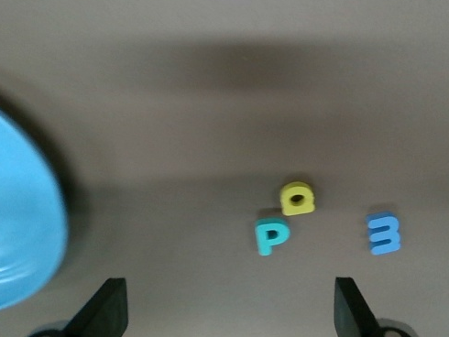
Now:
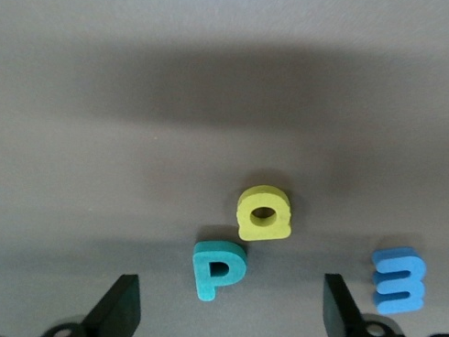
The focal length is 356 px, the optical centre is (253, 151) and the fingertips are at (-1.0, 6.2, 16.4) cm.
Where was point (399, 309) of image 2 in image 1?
[385, 251]
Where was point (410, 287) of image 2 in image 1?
[390, 236]
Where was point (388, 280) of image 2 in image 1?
[376, 233]
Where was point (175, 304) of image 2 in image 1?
[243, 260]
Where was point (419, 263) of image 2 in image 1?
[394, 220]
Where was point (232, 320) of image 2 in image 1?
[282, 268]
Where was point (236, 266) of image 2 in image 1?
[283, 232]
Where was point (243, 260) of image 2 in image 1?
[287, 227]
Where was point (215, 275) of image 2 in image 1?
[270, 238]
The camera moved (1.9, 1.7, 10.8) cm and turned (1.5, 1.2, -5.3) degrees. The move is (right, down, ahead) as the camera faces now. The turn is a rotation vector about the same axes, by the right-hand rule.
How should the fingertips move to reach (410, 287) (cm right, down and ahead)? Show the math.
Match in image 1: (390, 236)
Lens distortion: small
Corrected for the turn = (390, 236) rotated by (-1.5, -1.2, 5.3) degrees = (374, 257)
Parallax in x = 374 - 410 = -36 px
Pixels from centre = 374 - 253 = 121 px
Depth = (focal length * move right - pixels from centre * move ahead) / parallax = (356 * 1.9 - 121 * 10.8) / (-36) = (676.4 - 1306.8) / (-36) = -630.4 / (-36) = 17.5 cm
Right of the camera = (x - centre x) * depth / focal length = (410 - 253) * 17.5 / 356 = 7.7 cm
Down from the camera = (y - centre y) * depth / focal length = (287 - 151) * 17.5 / 356 = 6.7 cm
From the fingertips = (right, down, depth) - fingertips = (7.7, 6.7, 17.5) - (-1.0, 6.2, 16.4) = (8.7, 0.5, 1.1) cm
Would the fingertips close on that exact spot? no
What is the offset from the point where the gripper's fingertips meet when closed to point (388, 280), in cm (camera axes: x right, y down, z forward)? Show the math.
Match in image 1: (376, 233)
Lens distortion: small
Corrected for the turn = (376, 233) rotated by (-1.5, -1.2, 5.3) degrees = (360, 253)
Parallax in x = 360 - 388 = -28 px
Pixels from centre = 360 - 253 = 107 px
Depth = (focal length * move right - pixels from centre * move ahead) / parallax = (356 * 1.9 - 107 * 10.8) / (-28) = (676.4 - 1155.6) / (-28) = -479.2 / (-28) = 17.1 cm
Right of the camera = (x - centre x) * depth / focal length = (388 - 253) * 17.1 / 356 = 6.5 cm
Down from the camera = (y - centre y) * depth / focal length = (280 - 151) * 17.1 / 356 = 6.2 cm
From the fingertips = (right, down, depth) - fingertips = (6.5, 6.2, 17.1) - (-1.0, 6.2, 16.4) = (7.5, 0.0, 0.7) cm
Would the fingertips close on that exact spot? no
